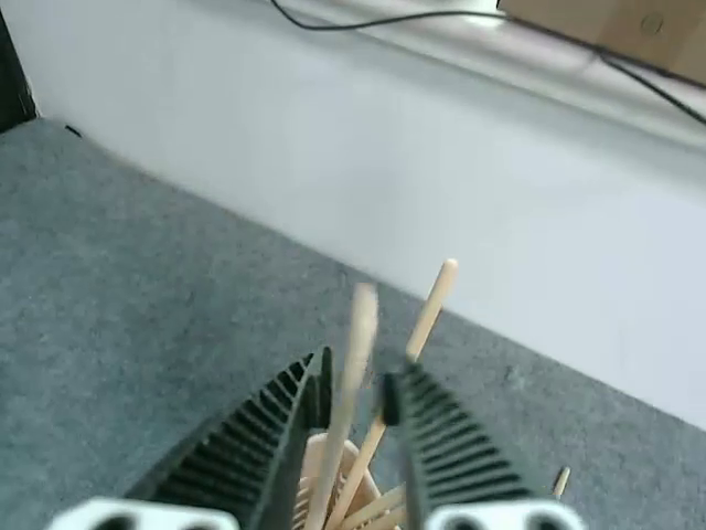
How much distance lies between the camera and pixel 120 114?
0.576 meters

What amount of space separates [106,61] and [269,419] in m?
0.563

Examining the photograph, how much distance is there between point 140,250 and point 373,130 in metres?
0.272

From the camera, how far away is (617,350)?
1.415 ft

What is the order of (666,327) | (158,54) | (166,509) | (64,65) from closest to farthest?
(166,509) < (666,327) < (158,54) < (64,65)

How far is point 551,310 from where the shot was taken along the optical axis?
0.440m

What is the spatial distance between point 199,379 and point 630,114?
36.6 cm

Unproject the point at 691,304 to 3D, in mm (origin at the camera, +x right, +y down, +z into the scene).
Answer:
(242, 29, 371)

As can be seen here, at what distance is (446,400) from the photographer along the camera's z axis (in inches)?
4.11

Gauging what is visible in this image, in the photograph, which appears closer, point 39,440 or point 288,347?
point 39,440

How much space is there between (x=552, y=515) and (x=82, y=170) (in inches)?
25.40

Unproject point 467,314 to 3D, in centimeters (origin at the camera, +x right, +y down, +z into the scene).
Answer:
(10.0, 4.8, 49.4)

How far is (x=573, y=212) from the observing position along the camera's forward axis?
37.3 cm

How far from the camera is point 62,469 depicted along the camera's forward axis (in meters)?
0.352

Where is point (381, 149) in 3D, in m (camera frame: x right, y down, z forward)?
(0.013, -0.099, 0.425)

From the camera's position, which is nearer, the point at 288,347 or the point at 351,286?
the point at 288,347

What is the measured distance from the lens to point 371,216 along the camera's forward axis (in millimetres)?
479

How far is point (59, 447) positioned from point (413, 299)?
322 millimetres

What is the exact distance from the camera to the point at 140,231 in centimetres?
53.0

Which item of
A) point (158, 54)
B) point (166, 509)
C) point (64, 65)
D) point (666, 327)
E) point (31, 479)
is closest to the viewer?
point (166, 509)

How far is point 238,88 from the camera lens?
46.4 cm

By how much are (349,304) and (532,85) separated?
265mm

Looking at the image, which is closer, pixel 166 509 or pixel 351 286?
pixel 166 509
